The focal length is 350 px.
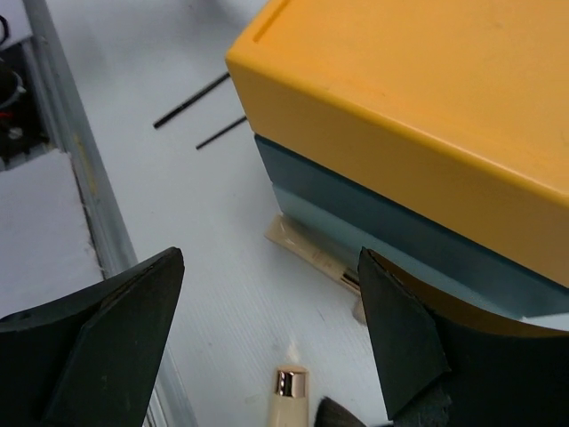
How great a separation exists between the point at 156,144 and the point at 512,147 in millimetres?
413

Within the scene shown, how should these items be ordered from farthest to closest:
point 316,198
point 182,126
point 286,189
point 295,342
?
point 182,126, point 295,342, point 286,189, point 316,198

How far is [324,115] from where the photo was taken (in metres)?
0.180

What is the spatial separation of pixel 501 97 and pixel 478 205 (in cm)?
5.1

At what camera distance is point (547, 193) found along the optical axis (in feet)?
0.452

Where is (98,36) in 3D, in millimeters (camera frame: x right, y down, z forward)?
(-293, -287, 541)

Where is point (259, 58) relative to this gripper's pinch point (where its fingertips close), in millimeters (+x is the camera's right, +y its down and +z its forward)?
(-7, -99, 29)

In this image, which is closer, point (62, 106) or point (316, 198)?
point (316, 198)

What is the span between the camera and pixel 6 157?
474 mm

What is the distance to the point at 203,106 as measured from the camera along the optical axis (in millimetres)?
467

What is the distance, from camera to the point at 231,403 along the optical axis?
1.110ft

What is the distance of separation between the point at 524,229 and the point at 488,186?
0.035 m

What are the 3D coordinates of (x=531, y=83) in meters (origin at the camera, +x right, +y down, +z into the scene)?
(0.110, -0.061, 0.154)

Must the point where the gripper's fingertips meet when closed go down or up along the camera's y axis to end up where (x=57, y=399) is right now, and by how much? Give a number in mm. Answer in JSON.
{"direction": "down", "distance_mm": 20}

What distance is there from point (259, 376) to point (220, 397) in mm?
43

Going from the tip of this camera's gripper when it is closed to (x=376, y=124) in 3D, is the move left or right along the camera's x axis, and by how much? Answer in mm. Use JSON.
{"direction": "right", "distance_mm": 49}

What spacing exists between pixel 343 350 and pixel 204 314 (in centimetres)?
14.9

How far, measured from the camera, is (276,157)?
0.861 ft

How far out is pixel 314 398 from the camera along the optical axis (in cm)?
33.0

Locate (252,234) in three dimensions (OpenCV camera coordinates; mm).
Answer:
(-36, 18, 396)

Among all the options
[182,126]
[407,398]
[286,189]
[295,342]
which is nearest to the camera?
[407,398]

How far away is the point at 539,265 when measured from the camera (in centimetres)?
18.6

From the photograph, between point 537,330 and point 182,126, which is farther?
point 182,126

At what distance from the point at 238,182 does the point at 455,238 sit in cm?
26.6

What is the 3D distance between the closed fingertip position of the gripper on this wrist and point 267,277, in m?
0.233

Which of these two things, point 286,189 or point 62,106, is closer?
point 286,189

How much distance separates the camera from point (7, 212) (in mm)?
445
